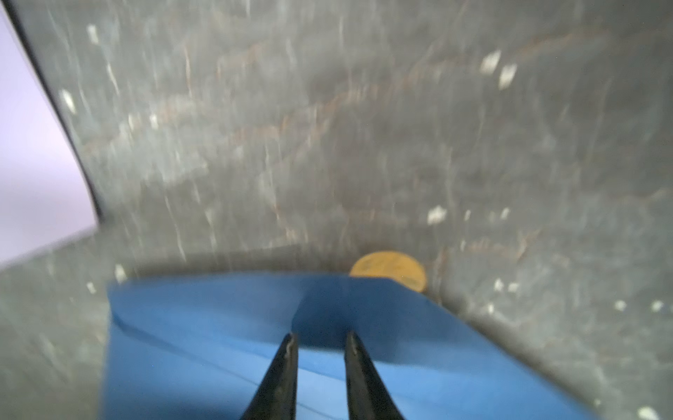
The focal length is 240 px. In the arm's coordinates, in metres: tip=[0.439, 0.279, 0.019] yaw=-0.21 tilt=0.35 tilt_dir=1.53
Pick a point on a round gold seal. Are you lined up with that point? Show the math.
Round gold seal: pixel (389, 271)
Going straight down, the gripper lands at: (326, 339)
Error right in the image ≈ 0.026 m
Error up in the image ≈ 0.028 m
Image right, in the arm's axes = (cos(yaw), sin(yaw)) = (cos(-0.21), sin(-0.21)) = (0.978, -0.208)
Image up, in the arm's axes = (-sin(yaw), cos(yaw)) = (0.208, 0.978)
Move = error right · image right + error up · image up = 0.026 · (0.978, -0.208) + 0.028 · (0.208, 0.978) = (0.031, 0.022) m
New position = tip + move = (0.439, 0.279) + (0.031, 0.022) = (0.470, 0.301) m
Length of the move = √(0.031² + 0.022²) = 0.038 m
Lined up (within 0.02 m)? 0.038 ≥ 0.02, so no
